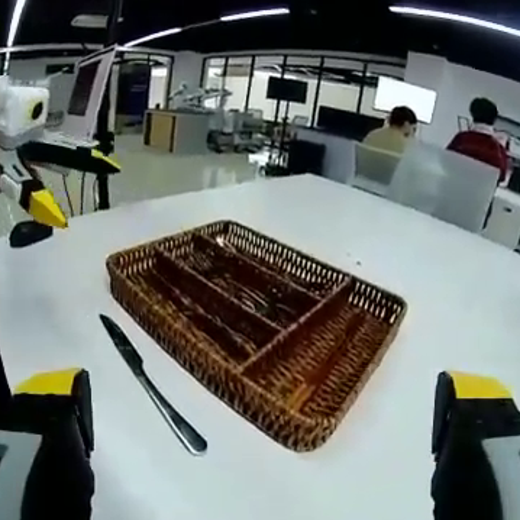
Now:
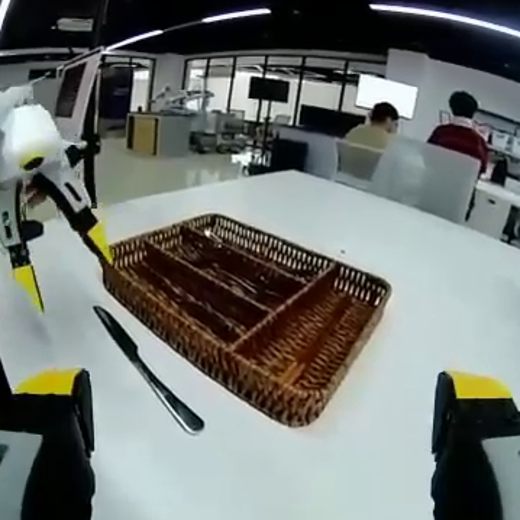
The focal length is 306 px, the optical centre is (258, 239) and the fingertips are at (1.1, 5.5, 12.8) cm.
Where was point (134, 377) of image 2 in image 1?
[138, 390]
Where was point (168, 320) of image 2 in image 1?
[175, 335]
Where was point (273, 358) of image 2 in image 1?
[282, 378]
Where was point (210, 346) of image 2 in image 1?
[217, 366]
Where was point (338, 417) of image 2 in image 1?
[345, 443]
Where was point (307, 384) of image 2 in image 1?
[316, 407]
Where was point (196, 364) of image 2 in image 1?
[202, 381]
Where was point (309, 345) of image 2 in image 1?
[319, 365]
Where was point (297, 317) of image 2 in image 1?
[309, 335]
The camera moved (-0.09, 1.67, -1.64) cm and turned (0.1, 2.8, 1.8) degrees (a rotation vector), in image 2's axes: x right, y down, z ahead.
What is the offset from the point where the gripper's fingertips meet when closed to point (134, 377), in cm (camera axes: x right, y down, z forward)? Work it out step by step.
Match in image 1: (138, 390)
Lens distortion: too large to triangulate
Depth ~ 27.4 cm
Right of the camera ~ -12.9 cm
Down from the camera ~ 14.3 cm
Offset = (right, down, depth) - fingertips = (-12.9, 14.3, 27.4) - (1.1, 5.5, 12.8) = (-14.0, 8.8, 14.6) cm
Would closing now pinch that exact spot? no
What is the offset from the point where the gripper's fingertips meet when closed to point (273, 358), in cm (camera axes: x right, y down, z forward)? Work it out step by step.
Match in image 1: (282, 378)
Lens distortion: too large to triangulate
Depth ~ 31.9 cm
Right of the camera ~ 1.6 cm
Down from the camera ~ 13.2 cm
Offset = (right, down, depth) - fingertips = (1.6, 13.2, 31.9) - (1.1, 5.5, 12.8) = (0.5, 7.7, 19.1) cm
Would closing now pinch that exact spot? no
